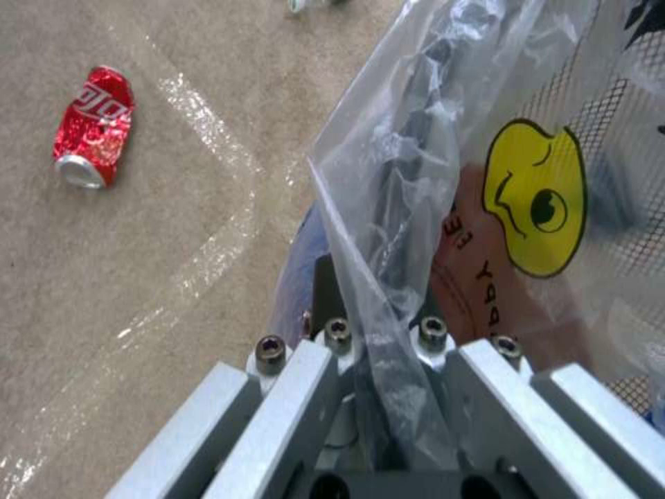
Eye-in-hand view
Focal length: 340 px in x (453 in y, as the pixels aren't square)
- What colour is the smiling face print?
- The smiling face print is yellow.
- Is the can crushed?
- Yes, the can is crushed.
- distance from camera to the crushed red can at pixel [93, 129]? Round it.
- approximately 46 centimetres
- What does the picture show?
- A gripper holds clear plastic printed with a winking face above a carpet, where a crushed drink can lies near strips of shiny clear tape.
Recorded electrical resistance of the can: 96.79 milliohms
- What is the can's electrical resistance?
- The can's electrical resistance is 96.79 milliohms.
